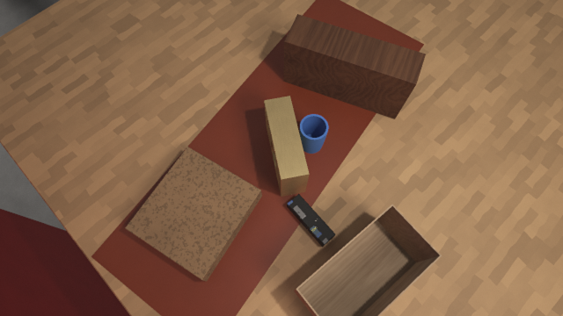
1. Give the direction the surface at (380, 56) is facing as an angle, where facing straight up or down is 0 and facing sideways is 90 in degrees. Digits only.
0
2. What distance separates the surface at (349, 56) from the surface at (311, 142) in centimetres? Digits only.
12.9
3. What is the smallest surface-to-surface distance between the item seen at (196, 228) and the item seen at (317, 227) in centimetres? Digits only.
3.9
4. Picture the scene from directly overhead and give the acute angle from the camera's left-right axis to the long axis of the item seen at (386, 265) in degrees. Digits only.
39
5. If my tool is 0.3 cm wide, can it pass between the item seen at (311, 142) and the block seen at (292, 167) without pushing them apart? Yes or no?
Yes.
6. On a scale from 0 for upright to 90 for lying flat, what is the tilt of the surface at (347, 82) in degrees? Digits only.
0
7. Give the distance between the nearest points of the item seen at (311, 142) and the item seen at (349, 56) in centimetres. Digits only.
6.8
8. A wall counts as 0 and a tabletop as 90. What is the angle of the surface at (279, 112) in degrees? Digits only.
90
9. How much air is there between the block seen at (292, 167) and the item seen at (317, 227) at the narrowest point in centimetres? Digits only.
0.6
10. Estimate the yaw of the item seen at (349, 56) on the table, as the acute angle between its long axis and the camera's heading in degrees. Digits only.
68
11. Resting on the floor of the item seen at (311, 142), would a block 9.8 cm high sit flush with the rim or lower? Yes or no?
No.
